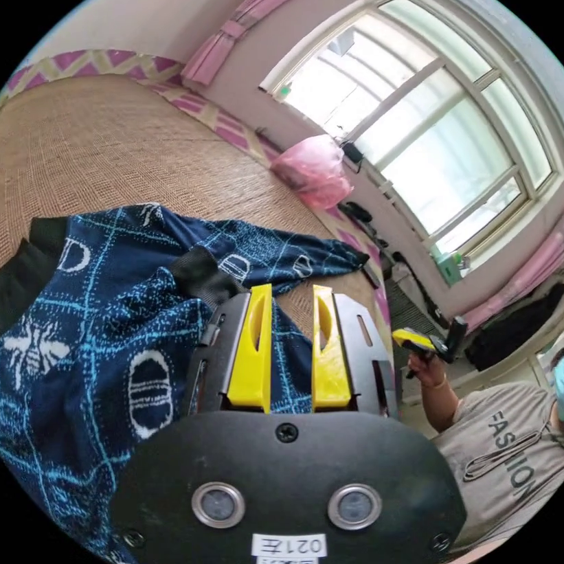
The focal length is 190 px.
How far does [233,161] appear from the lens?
20.51 inches

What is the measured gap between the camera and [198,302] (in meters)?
0.19

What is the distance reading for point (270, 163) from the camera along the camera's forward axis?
730 millimetres

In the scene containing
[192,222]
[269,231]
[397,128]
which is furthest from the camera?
[397,128]

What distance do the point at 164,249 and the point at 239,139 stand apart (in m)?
0.75

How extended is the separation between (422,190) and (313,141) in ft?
3.08

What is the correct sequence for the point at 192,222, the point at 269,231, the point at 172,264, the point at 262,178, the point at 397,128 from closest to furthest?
1. the point at 172,264
2. the point at 192,222
3. the point at 269,231
4. the point at 262,178
5. the point at 397,128

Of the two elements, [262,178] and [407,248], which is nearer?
[262,178]

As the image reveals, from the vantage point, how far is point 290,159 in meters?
0.64

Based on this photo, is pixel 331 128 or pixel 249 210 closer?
pixel 249 210

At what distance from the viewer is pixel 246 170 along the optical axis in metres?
0.54

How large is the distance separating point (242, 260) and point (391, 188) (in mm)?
1239

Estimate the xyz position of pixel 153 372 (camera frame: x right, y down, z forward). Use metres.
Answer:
(-0.111, 0.076, 0.134)

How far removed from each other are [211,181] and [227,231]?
0.17 m

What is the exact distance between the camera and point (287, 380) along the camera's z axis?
0.23m

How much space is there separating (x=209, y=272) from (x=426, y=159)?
149.5 centimetres

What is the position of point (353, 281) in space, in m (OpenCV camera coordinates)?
(0.207, -0.003, 0.540)

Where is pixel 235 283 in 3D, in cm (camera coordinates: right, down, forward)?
(-5.9, 0.2, 24.2)

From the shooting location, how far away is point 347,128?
980 millimetres

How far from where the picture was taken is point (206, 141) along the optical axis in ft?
1.65

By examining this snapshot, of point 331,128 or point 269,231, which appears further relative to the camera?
point 331,128

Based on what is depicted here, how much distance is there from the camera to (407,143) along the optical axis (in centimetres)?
90.4

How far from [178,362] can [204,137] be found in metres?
0.69
